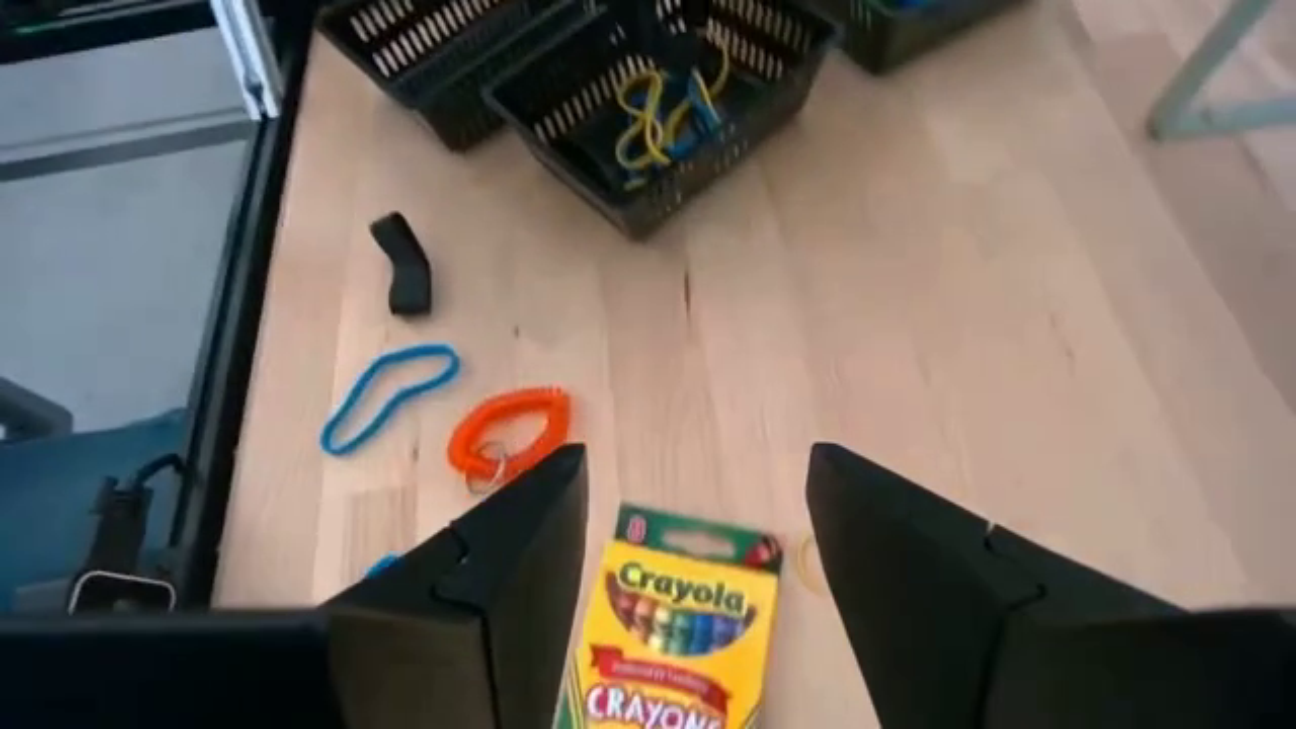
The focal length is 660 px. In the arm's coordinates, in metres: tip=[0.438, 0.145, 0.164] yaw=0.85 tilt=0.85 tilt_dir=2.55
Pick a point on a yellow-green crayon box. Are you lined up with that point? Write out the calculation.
Yellow-green crayon box: at (679, 628)
Where the gripper would land, going straight down: (735, 606)
Gap right in the picture ≈ -0.022 m
Gap up in the picture ≈ -0.008 m
Picture right, in the arm's axes = (cos(yaw), sin(yaw)) = (cos(0.85), sin(0.85)) = (0.660, 0.751)
Picture up, in the arm's axes = (-sin(yaw), cos(yaw)) = (-0.751, 0.660)
Move = gap right * picture right + gap up * picture up = -0.022 * (0.660, 0.751) + (-0.008) * (-0.751, 0.660) = (-0.009, -0.022) m
New position = tip + move = (0.438, 0.145) + (-0.009, -0.022) = (0.429, 0.123) m
Length of the move = sqrt((-0.009)^2 + (-0.022)^2) = 0.024 m
Lined up (within 0.02 m)? 0.024 >= 0.02, so no
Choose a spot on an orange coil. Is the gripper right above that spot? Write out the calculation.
Orange coil: at (507, 430)
Where the gripper would land, going straight down: (735, 606)
Gap right in the picture ≈ -0.101 m
Gap up in the picture ≈ 0.080 m
Picture right, in the arm's axes = (cos(yaw), sin(yaw)) = (cos(0.85), sin(0.85)) = (0.660, 0.751)
Picture up, in the arm's axes = (-sin(yaw), cos(yaw)) = (-0.751, 0.660)
Move = gap right * picture right + gap up * picture up = -0.101 * (0.660, 0.751) + 0.080 * (-0.751, 0.660) = (-0.127, -0.023) m
New position = tip + move = (0.438, 0.145) + (-0.127, -0.023) = (0.311, 0.122) m
Length of the move = sqrt((-0.127)^2 + (-0.023)^2) = 0.129 m
Lined up (within 0.02 m)? 0.129 >= 0.02, so no
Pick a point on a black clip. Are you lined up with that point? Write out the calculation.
Black clip: at (406, 264)
Where the gripper would land, going straight down: (735, 606)
Gap right in the picture ≈ -0.160 m
Gap up in the picture ≈ 0.172 m
Picture right, in the arm's axes = (cos(yaw), sin(yaw)) = (cos(0.85), sin(0.85)) = (0.660, 0.751)
Picture up, in the arm's axes = (-sin(yaw), cos(yaw)) = (-0.751, 0.660)
Move = gap right * picture right + gap up * picture up = -0.160 * (0.660, 0.751) + 0.172 * (-0.751, 0.660) = (-0.235, -0.007) m
New position = tip + move = (0.438, 0.145) + (-0.235, -0.007) = (0.203, 0.138) m
Length of the move = sqrt((-0.235)^2 + (-0.007)^2) = 0.235 m
Lined up (within 0.02 m)? 0.235 >= 0.02, so no
